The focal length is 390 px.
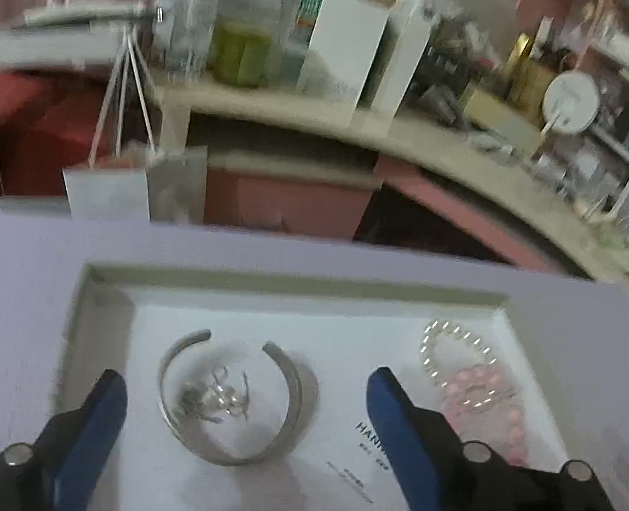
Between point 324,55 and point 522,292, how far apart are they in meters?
0.464

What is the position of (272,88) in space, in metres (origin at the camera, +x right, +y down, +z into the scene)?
(-0.060, -0.269, 0.588)

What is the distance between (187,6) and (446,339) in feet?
1.649

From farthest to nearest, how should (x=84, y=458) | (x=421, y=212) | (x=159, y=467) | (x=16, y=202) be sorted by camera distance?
1. (x=421, y=212)
2. (x=16, y=202)
3. (x=159, y=467)
4. (x=84, y=458)

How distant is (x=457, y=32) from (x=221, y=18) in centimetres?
61.4

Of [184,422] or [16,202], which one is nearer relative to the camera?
[184,422]

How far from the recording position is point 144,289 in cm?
19.6

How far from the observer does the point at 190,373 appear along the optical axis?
0.179m

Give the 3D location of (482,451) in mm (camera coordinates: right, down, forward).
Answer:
(41, 44, 77)

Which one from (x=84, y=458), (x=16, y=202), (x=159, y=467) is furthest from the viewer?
(x=16, y=202)

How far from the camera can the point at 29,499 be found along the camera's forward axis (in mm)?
50

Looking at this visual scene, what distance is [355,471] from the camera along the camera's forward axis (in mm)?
170

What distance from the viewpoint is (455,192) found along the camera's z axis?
649 millimetres

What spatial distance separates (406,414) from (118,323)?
155 millimetres

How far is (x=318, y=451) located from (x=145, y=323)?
0.111m

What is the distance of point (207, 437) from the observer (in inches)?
6.20

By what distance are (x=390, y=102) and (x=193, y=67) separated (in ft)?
1.151

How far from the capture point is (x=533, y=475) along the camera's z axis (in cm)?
7.2

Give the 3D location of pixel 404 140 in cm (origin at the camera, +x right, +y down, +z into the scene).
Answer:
(15.3, -19.0, 62.0)

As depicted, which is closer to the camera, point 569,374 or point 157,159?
point 569,374

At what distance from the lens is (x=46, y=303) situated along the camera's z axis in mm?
178

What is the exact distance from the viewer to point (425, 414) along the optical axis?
0.093m

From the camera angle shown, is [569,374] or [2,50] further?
[2,50]
